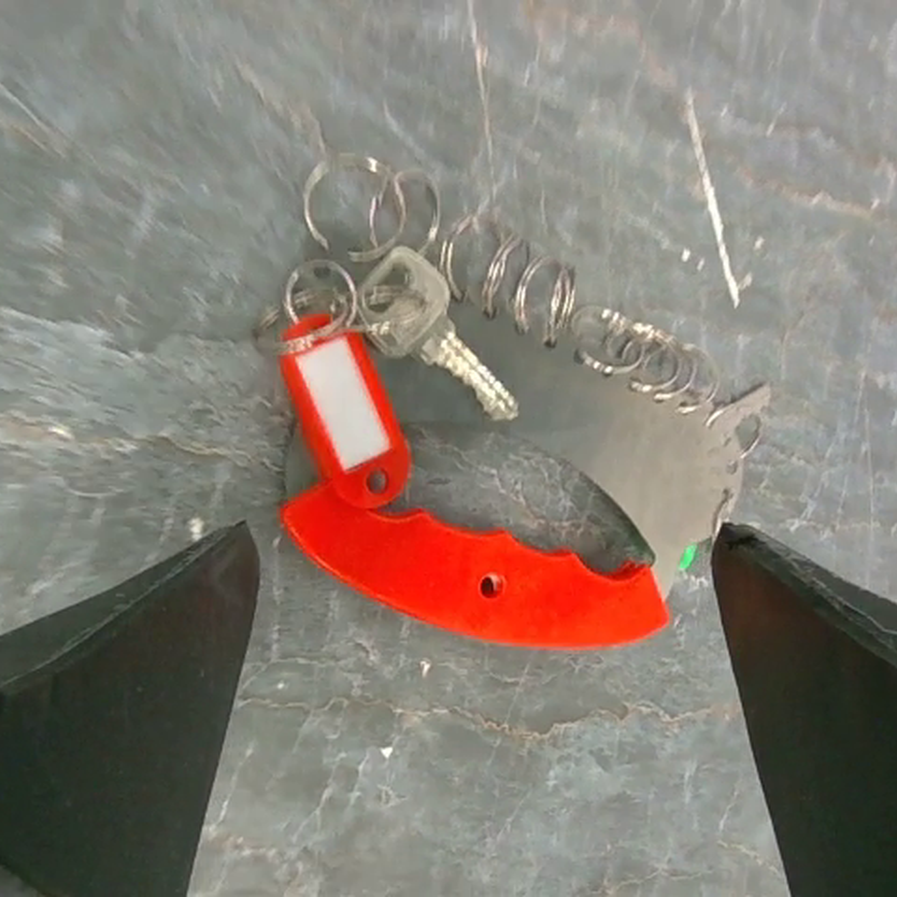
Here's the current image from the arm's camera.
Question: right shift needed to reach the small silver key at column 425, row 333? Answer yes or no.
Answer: No.

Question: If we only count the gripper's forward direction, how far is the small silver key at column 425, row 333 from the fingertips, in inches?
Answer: Close to 3.0 inches.

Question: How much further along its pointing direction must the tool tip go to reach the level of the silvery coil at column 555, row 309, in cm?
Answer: The silvery coil at column 555, row 309 is 9.8 centimeters ahead.

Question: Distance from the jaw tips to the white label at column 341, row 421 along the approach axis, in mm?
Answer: Still 49 millimeters.

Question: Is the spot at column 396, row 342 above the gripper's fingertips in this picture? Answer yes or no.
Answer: Yes.

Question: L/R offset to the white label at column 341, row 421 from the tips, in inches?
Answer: Roughly 1.4 inches to the left for the white label at column 341, row 421.

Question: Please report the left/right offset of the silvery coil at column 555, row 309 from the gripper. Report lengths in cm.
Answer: Should be 2.0 centimeters to the right.

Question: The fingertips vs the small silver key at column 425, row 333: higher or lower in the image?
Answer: The fingertips are lower in the image.

